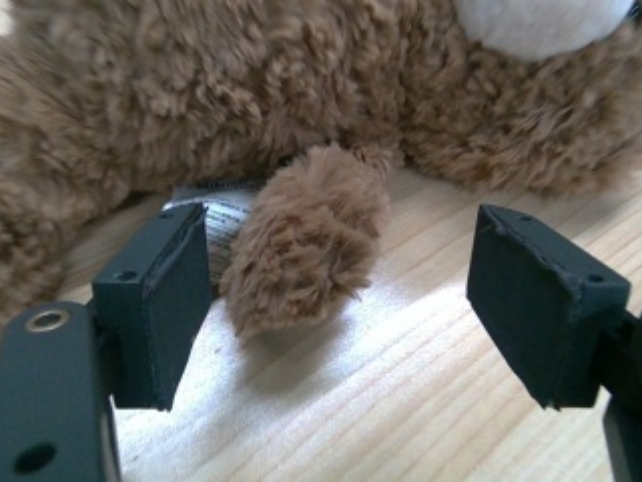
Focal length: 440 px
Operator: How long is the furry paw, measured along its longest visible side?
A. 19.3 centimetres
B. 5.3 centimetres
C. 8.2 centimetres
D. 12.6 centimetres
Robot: B
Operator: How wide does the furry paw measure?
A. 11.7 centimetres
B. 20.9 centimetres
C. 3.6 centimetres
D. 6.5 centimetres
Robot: C
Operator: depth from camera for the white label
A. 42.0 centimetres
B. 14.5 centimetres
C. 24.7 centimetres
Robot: B
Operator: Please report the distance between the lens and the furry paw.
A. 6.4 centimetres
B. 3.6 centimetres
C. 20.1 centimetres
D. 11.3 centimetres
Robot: D
